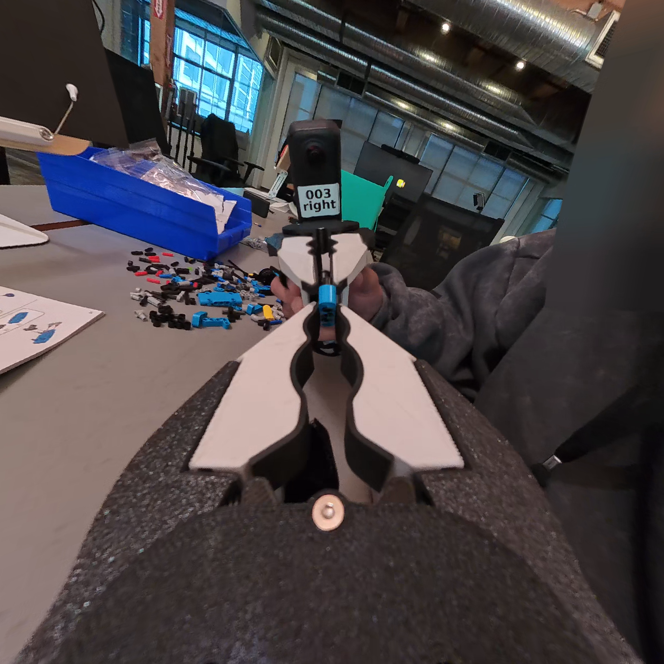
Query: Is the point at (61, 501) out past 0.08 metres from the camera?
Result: Yep
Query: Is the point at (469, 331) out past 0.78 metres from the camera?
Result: Nope
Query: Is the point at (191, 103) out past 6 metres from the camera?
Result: Nope
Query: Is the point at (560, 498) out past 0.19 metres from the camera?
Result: Yep
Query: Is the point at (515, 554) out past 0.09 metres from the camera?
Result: Nope
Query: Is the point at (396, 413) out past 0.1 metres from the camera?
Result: Nope
